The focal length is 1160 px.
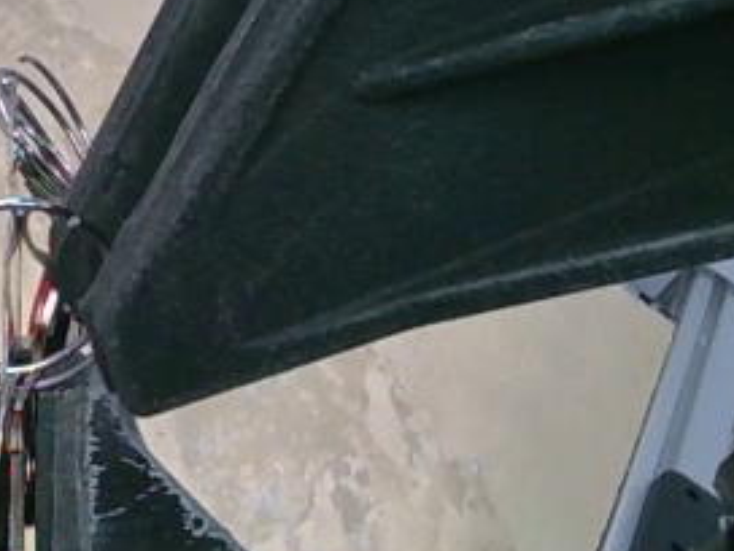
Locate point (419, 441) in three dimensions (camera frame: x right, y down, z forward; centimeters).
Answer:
(2.0, 7.2, 53.1)

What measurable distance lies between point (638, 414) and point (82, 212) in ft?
1.761

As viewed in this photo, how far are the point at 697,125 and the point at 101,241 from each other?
59 millimetres

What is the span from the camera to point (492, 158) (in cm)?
11.1

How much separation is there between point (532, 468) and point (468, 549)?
6.9 cm

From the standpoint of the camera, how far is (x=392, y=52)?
0.104m

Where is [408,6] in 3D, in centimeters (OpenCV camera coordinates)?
(0.3, -2.3, 10.3)

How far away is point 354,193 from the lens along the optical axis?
0.350 feet

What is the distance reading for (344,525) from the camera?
1.558 feet

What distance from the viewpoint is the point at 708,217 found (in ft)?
0.371

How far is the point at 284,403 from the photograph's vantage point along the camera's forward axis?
504 millimetres

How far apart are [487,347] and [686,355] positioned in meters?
0.140

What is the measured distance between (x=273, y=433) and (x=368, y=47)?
1.305ft

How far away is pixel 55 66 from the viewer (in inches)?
23.19

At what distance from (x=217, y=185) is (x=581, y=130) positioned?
35 millimetres

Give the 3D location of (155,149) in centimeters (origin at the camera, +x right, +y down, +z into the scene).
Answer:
(-2.2, -1.3, 11.9)

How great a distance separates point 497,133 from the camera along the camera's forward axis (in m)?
0.110

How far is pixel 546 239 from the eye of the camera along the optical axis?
0.114 m
